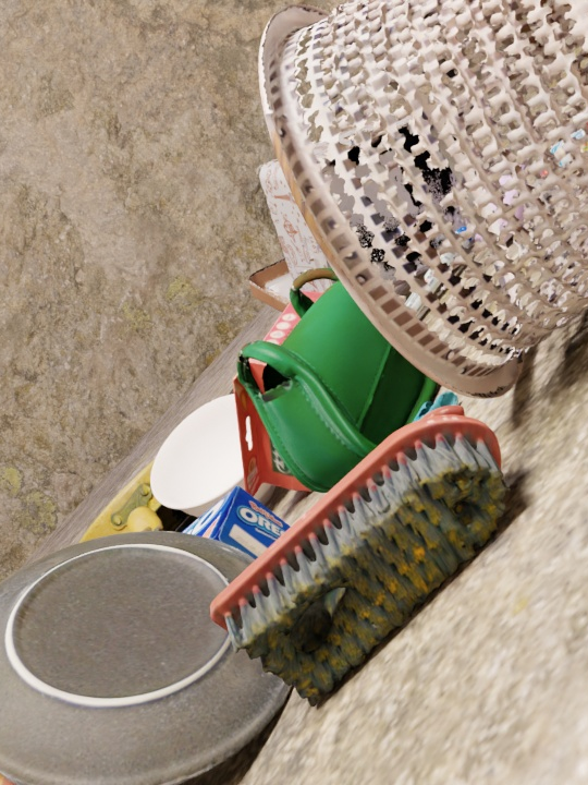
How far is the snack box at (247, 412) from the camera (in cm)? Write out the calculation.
Edge pixels: (286, 306), (296, 491)
Actual span ≈ 13.7 cm
Span in pixels = sqrt((296 - 286)^2 + (491 - 306)^2) = 185 px
Focal length ≈ 1000 px
Depth = focal length * actual span / span in pixels = 1000 * 13.7 / 185 = 74.1 cm
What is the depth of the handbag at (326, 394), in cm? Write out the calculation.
Edge pixels: (295, 281), (421, 416)
Actual span ≈ 11.8 cm
Span in pixels = sqrt((421 - 295)^2 + (416 - 281)^2) = 185 px
Depth = focal length * actual span / span in pixels = 1000 * 11.8 / 185 = 63.8 cm
